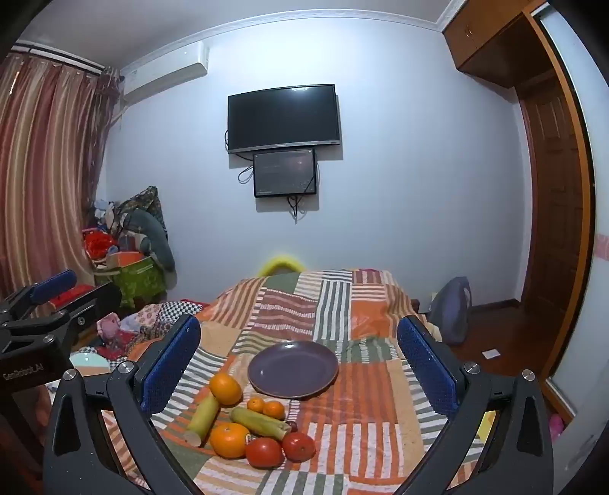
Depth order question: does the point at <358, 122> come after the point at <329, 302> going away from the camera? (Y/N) Y
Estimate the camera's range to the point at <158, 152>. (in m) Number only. 1.51
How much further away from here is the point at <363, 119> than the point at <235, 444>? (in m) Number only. 1.10
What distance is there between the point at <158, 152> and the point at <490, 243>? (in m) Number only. 2.74
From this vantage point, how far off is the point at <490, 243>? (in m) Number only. 1.41
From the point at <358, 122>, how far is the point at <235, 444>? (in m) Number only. 1.65
